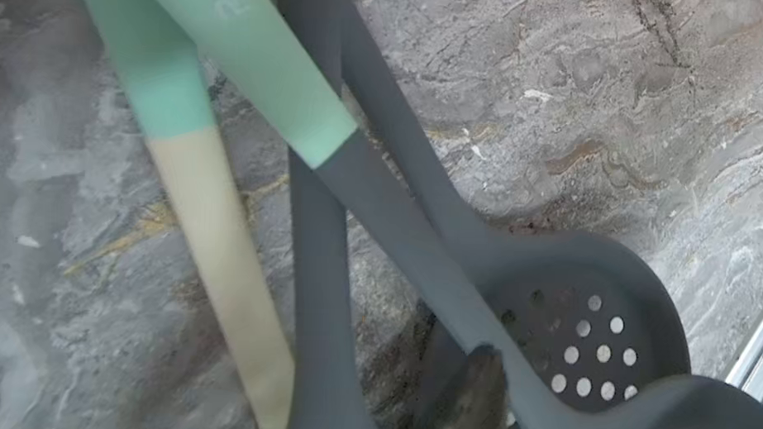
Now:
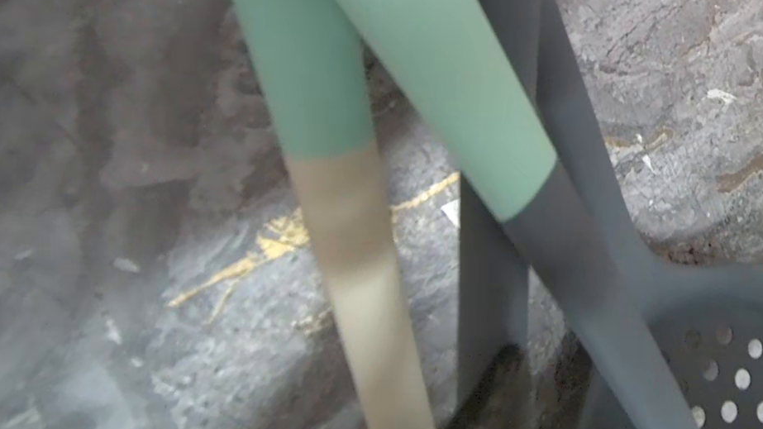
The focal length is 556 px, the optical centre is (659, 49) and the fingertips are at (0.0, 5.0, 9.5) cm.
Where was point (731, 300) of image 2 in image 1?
[564, 262]
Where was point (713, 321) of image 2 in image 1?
[552, 281]
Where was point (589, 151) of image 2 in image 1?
[409, 139]
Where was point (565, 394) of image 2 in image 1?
[426, 353]
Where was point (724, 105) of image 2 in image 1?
[542, 102]
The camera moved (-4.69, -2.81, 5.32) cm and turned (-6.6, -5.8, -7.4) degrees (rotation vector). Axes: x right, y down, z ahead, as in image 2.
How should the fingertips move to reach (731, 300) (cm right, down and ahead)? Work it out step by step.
Same point in image 1: (564, 262)
Lens distortion: small
Corrected for the turn = (564, 262) rotated by (6.6, 5.8, 7.4) degrees = (602, 179)
Disparity in x = 602 − 731 = -129 px
Pixels from centre = 602 − 659 = -57 px
Depth = (focal length × move right − pixels from centre × move ahead) ÷ disparity = (556 × (-4.69) − (-57) × 5.32) ÷ (-129) = (-2607.64 − (-303.24)) ÷ (-129) = -2304.4 ÷ (-129) = 17.9 cm
Right of the camera ≈ 2.3 cm
Down from the camera ≈ 7.6 cm
From the fingertips = (right, down, depth) − fingertips = (2.3, 7.6, 17.9) − (0.0, 5.0, 9.5) = (2.3, 2.6, 8.4) cm
Would the fingertips close on that exact spot? no
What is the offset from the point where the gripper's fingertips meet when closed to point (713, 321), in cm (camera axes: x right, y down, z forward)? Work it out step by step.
Same point in image 1: (552, 281)
Lens distortion: small
Corrected for the turn = (552, 281) rotated by (6.6, 5.8, 7.4) degrees = (589, 195)
Disparity in y = 195 − 321 = -126 px
Pixels from centre = 195 − 49 = 146 px
Depth = (focal length × move down − pixels from centre × move ahead) ÷ disparity = (556 × (-2.81) − 146 × 5.32) ÷ (-126) = (-1562.36 − 776.72) ÷ (-126) = -2339.08 ÷ (-126) = 18.6 cm
Right of the camera ≈ 1.8 cm
Down from the camera ≈ 8.5 cm
From the fingertips = (right, down, depth) − fingertips = (1.8, 8.5, 18.6) − (0.0, 5.0, 9.5) = (1.8, 3.5, 9.1) cm
Would the fingertips close on that exact spot? no
